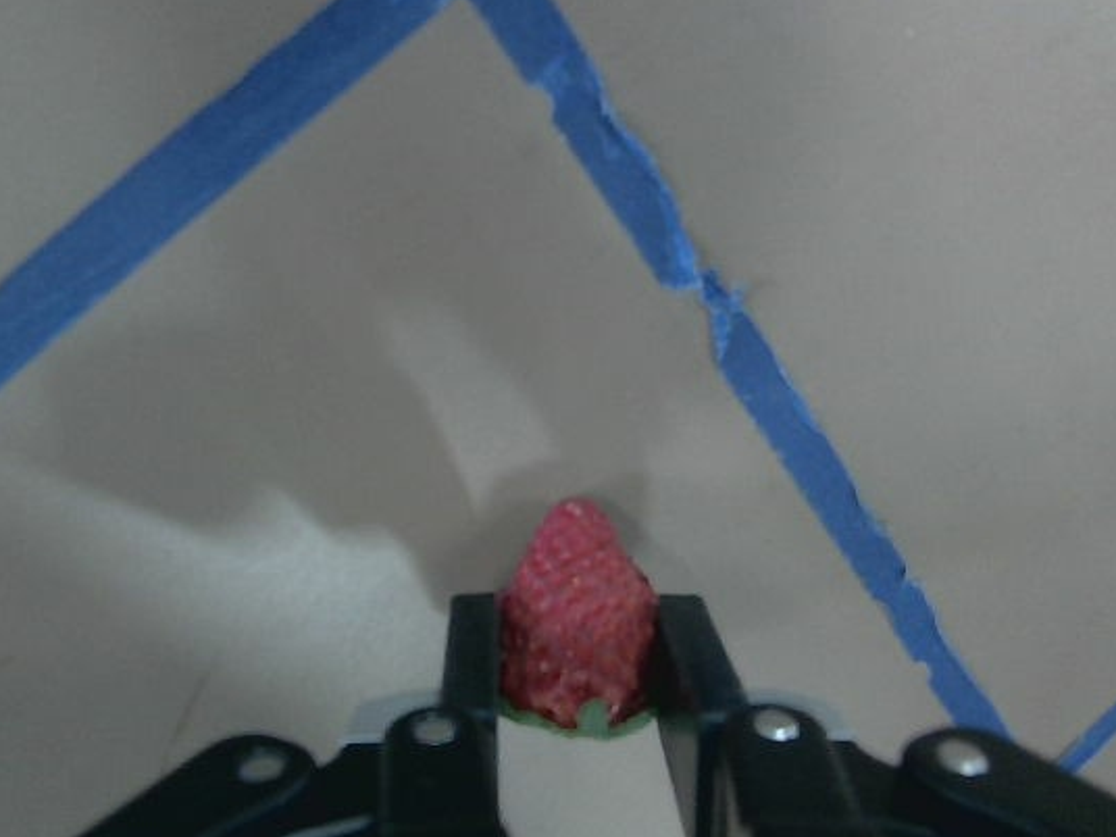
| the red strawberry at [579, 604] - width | 2 centimeters |
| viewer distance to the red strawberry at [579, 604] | 15 centimeters |
